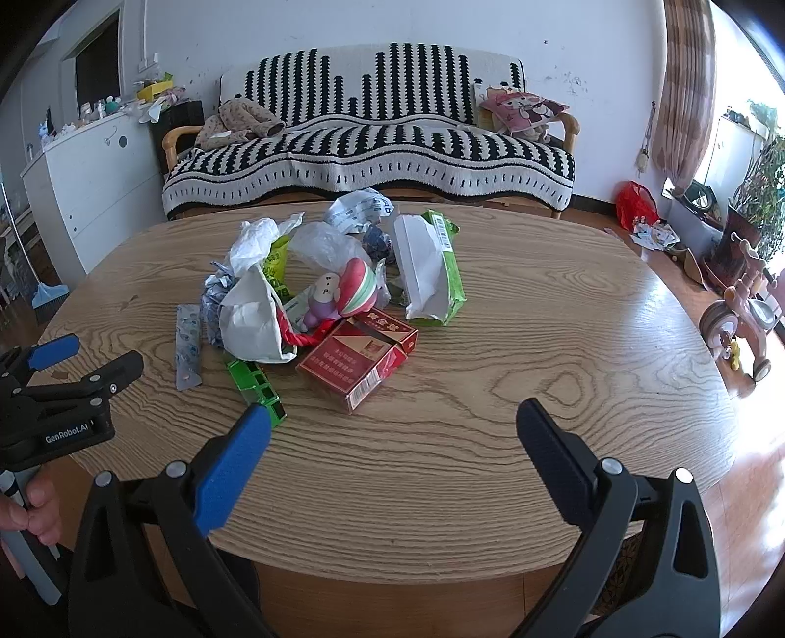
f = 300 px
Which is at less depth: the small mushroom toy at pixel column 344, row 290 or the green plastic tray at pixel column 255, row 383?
The green plastic tray is closer.
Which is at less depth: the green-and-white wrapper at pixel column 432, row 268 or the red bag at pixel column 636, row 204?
The green-and-white wrapper is closer.
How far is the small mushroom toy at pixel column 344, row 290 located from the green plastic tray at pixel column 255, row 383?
Somewhere around 10.4 centimetres.
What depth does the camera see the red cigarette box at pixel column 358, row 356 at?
That's 23.8 centimetres.
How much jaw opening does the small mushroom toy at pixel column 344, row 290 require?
That'd be about 6.2 centimetres.
